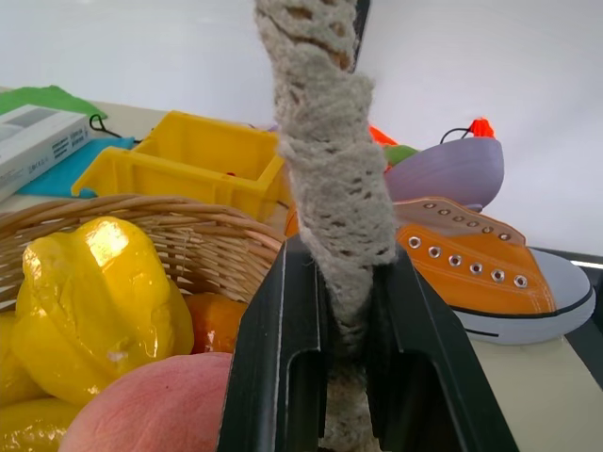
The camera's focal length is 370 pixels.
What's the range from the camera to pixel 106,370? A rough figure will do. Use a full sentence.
From the viewpoint of this photo, pixel 106,370 is 14 cm away.
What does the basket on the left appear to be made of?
The basket appears to be made of woven wicker or a similar natural fibre.
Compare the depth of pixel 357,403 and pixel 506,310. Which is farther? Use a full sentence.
From the camera's viewpoint, the farther of pixel 357,403 and pixel 506,310 is pixel 506,310.
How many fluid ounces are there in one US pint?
16 US fluid ounces.
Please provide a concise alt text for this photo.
A dark gripper on a cluttered table, with a basket of produce, a yellow bin and an orange shoe nearby.
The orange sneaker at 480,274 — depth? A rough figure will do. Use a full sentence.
Measured from the camera, the orange sneaker at 480,274 is 31 cm away.
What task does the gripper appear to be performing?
The gripper appears to be grasping and holding up a piece of off-white, rope-like fabric.
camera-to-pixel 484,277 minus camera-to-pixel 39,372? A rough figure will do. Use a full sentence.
Seen from the camera, pixel 484,277 lies further off than pixel 39,372 by about 17 cm.
